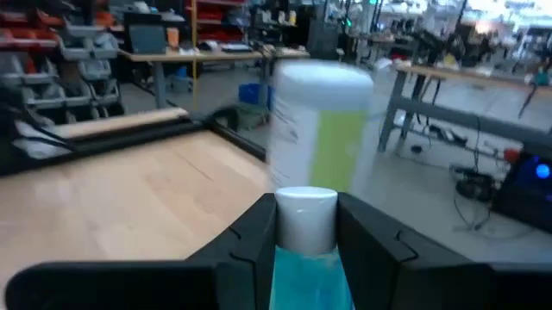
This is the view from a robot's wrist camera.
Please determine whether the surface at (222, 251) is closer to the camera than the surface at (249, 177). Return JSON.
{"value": true}
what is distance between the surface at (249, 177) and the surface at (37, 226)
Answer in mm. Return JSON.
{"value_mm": 298}
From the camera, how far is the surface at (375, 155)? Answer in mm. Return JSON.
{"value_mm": 2710}
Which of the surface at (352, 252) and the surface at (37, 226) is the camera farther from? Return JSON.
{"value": "surface at (37, 226)"}
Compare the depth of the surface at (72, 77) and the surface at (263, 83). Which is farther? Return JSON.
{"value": "surface at (263, 83)"}
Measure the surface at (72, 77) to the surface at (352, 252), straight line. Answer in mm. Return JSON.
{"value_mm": 2233}
